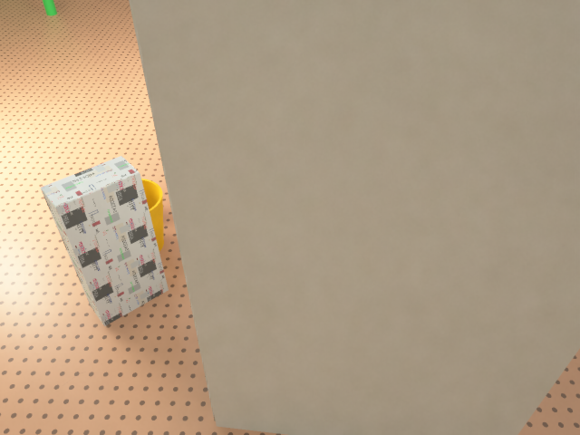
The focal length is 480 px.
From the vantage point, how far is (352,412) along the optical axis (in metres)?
0.42

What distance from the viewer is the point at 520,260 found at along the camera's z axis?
28.2 centimetres

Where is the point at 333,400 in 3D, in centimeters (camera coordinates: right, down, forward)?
(3.7, 15.8, 41.3)

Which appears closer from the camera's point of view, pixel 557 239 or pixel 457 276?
pixel 557 239

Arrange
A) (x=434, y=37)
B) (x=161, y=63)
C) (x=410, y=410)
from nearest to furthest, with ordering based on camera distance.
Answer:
(x=434, y=37)
(x=161, y=63)
(x=410, y=410)

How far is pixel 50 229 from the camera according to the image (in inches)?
26.91

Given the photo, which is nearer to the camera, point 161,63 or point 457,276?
point 161,63

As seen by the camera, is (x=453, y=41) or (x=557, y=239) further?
(x=557, y=239)

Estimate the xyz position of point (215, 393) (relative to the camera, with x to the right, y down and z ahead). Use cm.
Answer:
(-6.7, 15.8, 42.9)

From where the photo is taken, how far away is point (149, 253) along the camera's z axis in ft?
1.79

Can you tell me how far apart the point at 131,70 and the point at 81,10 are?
0.47 m

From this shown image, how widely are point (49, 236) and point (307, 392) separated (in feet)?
1.51

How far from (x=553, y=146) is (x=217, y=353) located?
281 millimetres

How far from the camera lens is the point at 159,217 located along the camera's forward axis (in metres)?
0.61

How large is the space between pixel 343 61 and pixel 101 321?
0.47 meters

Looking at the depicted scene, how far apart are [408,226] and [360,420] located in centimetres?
23.7

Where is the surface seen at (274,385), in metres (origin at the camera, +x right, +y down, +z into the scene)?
(-0.014, 0.144, 0.408)

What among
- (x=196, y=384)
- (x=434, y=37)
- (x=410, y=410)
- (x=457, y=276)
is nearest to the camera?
(x=434, y=37)

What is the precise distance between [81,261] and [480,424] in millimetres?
409

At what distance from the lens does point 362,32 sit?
0.21 meters

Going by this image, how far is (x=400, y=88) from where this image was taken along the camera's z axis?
0.22 meters

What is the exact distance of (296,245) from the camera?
0.29m

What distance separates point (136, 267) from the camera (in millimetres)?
544
